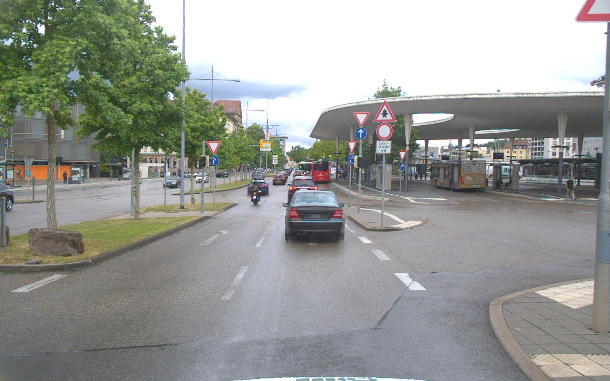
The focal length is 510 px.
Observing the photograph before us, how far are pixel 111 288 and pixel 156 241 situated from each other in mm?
6877

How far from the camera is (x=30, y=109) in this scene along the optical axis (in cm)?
1025

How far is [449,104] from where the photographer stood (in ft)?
142

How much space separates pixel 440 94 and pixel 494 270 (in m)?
34.7

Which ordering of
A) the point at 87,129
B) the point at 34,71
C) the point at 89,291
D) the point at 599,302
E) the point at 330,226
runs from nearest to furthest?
the point at 599,302 → the point at 89,291 → the point at 34,71 → the point at 330,226 → the point at 87,129

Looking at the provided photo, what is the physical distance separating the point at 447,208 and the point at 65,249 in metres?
23.5

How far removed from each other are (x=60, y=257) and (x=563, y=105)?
40434mm

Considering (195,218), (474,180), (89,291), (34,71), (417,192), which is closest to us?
(89,291)

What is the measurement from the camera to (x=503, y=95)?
3964cm

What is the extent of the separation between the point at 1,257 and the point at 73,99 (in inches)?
174

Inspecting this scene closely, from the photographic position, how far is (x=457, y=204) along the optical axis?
33.8 meters

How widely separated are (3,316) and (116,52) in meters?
7.08

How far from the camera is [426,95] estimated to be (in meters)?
42.9

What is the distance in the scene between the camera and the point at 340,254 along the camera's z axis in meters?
11.7

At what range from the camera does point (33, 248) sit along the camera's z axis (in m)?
11.4

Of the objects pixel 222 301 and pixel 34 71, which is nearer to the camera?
pixel 222 301

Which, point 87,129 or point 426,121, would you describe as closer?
point 87,129

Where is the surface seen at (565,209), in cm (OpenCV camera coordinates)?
(1463, 117, 2931)

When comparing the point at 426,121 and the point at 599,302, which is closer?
the point at 599,302

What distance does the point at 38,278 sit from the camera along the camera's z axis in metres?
8.62

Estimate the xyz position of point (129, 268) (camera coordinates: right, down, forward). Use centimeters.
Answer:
(-343, 147, 975)

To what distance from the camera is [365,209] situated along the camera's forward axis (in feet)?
95.0

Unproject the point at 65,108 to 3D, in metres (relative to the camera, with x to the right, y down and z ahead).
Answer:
(-6.15, -1.88, 12.90)
